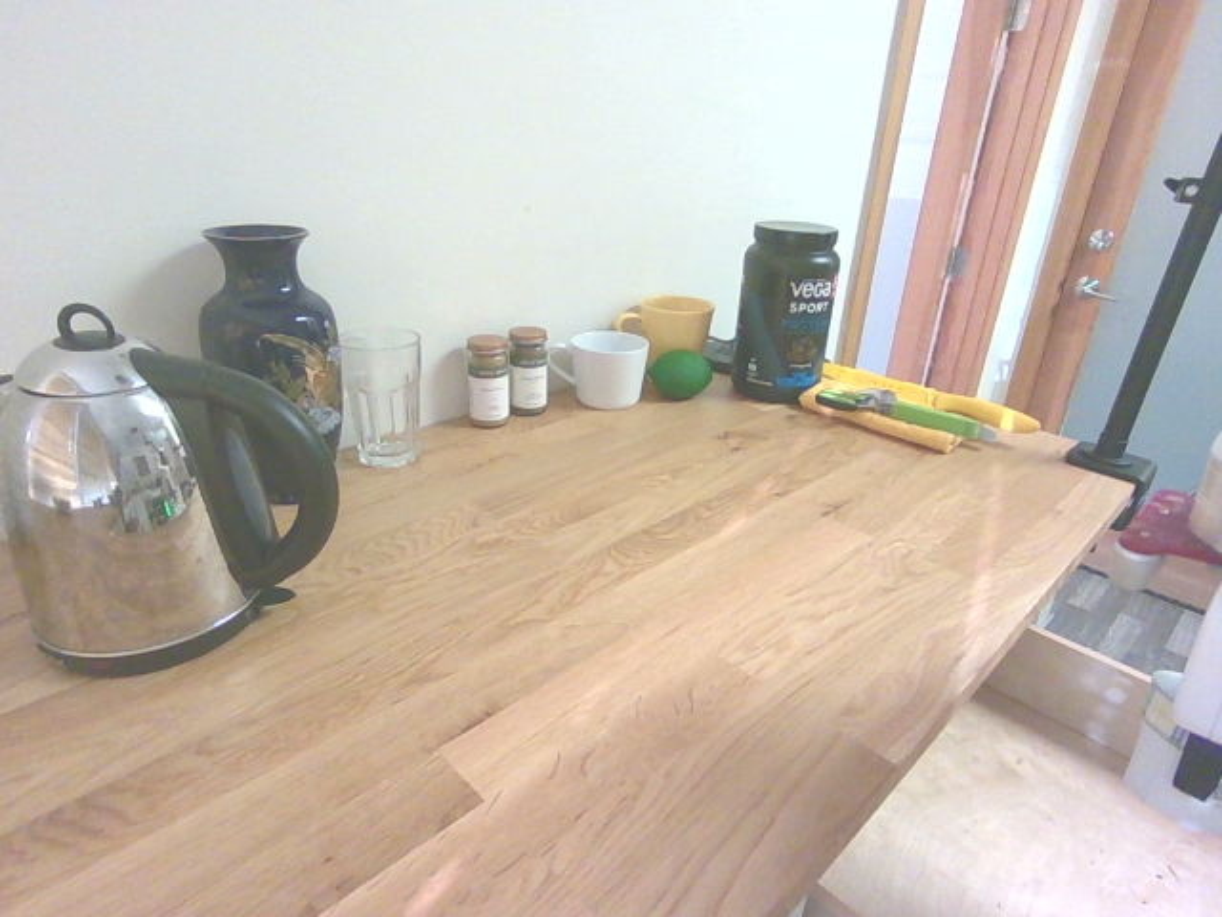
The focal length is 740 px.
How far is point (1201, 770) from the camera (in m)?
0.460
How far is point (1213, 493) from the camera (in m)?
0.404
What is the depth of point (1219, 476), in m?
0.406
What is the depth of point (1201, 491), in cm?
41.7
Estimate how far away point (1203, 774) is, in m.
0.460
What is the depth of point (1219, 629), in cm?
36.6
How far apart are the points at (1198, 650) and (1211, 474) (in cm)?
10.2
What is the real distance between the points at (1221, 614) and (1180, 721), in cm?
5.9
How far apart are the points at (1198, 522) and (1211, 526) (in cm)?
1.2
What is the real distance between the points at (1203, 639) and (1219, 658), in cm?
1.0
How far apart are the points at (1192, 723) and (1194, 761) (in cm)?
12.1
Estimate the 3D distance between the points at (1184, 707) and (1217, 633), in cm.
4.3
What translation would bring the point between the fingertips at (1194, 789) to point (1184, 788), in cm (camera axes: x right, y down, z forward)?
-0.9, -0.3, -0.3
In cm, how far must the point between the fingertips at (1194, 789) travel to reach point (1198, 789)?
1.1
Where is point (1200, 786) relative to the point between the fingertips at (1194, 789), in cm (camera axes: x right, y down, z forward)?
-0.5, -0.8, -1.1
